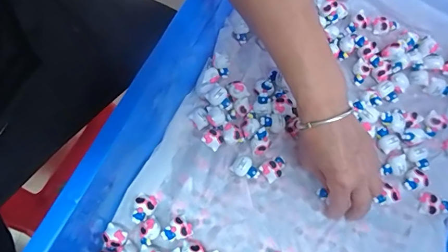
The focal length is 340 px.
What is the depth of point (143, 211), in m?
0.392
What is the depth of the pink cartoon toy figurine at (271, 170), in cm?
42.1
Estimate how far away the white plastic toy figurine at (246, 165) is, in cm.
42.4
